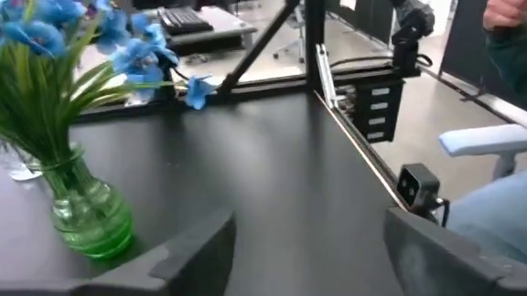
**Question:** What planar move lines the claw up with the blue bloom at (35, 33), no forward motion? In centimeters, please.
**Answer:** left: 18.3 cm / up: 7.3 cm

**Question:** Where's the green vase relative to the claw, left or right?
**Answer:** left

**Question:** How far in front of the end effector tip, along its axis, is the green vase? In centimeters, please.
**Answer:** 17.7 cm

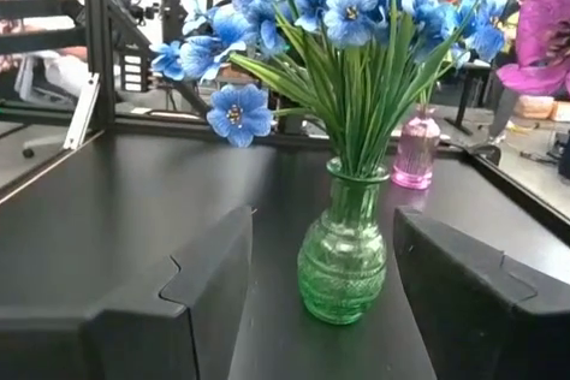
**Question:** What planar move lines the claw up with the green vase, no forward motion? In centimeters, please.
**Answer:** right: 2.5 cm / down: 12.8 cm

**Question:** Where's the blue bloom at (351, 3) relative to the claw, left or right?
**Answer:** right

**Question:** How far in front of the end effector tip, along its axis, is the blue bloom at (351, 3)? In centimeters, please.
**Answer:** 14.9 cm

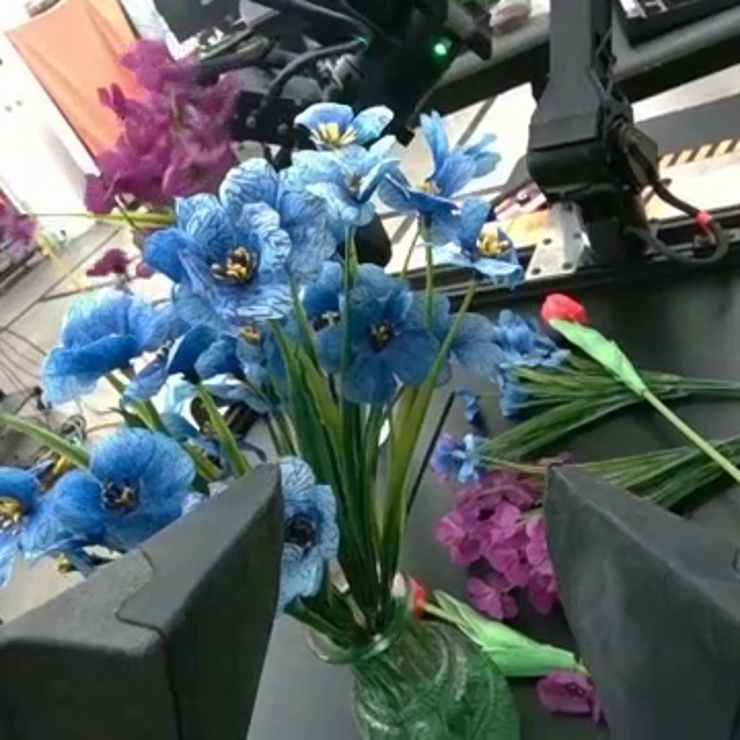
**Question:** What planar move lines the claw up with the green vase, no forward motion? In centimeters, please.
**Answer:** right: 2.1 cm / down: 16.6 cm

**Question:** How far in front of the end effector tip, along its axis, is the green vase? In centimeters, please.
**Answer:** 12.5 cm

